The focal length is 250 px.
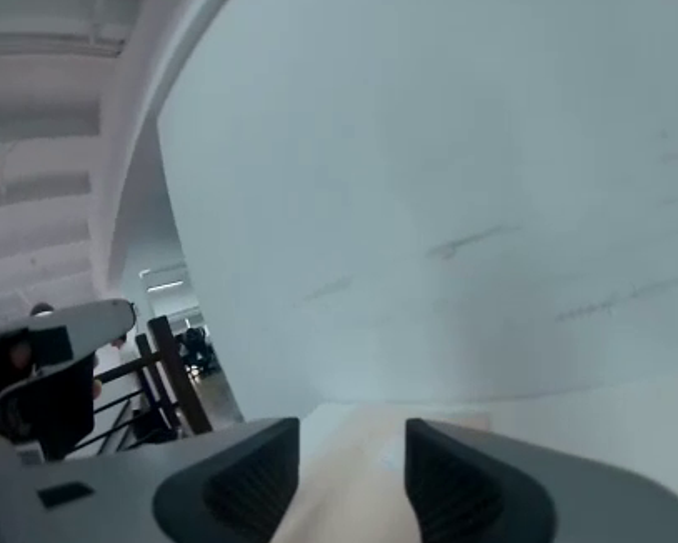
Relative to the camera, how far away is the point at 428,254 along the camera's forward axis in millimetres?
428

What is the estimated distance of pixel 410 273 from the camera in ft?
1.486

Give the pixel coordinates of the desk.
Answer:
[630,432]

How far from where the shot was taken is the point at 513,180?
12.99 inches

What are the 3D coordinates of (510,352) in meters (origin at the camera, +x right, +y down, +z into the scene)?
(0.292, 0.133, 0.363)

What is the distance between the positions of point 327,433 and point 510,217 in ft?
1.852

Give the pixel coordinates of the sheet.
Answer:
(339,538)

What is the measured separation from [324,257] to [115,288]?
462.8cm

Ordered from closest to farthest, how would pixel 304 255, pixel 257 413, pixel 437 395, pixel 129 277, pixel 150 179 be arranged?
1. pixel 437 395
2. pixel 304 255
3. pixel 257 413
4. pixel 150 179
5. pixel 129 277

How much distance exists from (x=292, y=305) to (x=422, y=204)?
40.8 cm

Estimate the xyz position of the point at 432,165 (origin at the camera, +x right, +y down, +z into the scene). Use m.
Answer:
(0.156, -0.181, 0.399)

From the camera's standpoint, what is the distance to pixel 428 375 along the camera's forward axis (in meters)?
0.458

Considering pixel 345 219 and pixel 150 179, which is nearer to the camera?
pixel 345 219

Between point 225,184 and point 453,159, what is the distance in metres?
0.663

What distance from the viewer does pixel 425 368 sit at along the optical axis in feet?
1.511

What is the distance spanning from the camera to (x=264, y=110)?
1.979 feet

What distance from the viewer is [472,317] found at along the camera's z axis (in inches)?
15.64

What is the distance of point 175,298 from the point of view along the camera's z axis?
451.7 centimetres

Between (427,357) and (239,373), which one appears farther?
(239,373)
